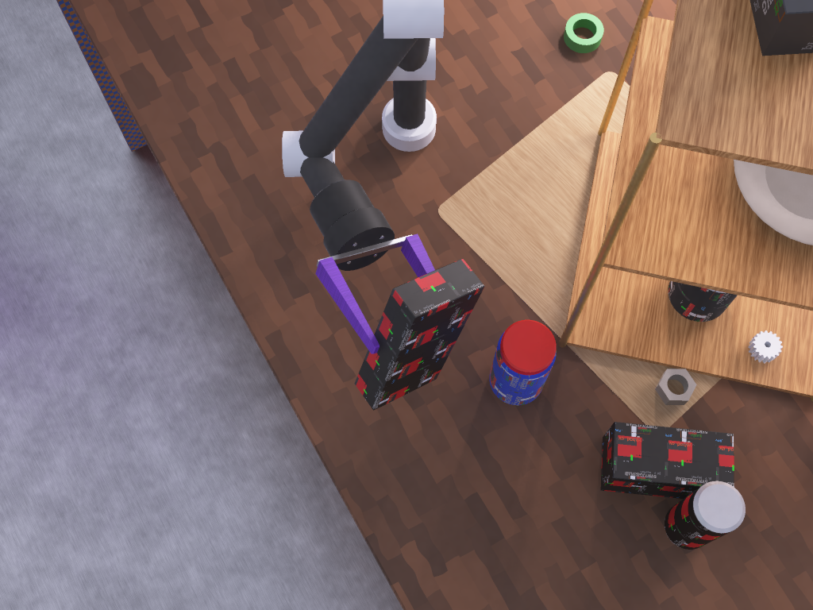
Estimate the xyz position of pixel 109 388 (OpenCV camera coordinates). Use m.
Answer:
(-0.543, 0.153, 1.914)

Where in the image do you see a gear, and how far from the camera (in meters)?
(764, 346), 1.235 meters

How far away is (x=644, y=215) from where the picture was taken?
3.430 feet

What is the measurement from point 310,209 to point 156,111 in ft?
1.079

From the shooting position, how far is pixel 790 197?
104.9 cm

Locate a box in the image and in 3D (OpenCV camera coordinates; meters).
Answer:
[664,460], at (0.281, 0.169, 1.140)

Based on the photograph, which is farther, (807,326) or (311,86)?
(311,86)

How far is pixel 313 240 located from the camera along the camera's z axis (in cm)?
131.1

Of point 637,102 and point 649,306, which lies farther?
point 649,306

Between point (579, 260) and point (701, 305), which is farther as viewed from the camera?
point (579, 260)

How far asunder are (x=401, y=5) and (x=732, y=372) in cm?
59.2

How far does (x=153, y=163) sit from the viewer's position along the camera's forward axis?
2.078 meters

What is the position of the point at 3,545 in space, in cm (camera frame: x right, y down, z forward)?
(-69.9, 41.7, 181.5)

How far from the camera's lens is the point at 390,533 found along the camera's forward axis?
3.886ft

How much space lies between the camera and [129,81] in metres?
1.391

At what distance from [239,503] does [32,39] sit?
1.078 metres

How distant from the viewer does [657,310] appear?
4.170ft

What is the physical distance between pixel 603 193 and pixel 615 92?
13.0cm

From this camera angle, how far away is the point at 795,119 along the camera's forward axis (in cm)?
80.5
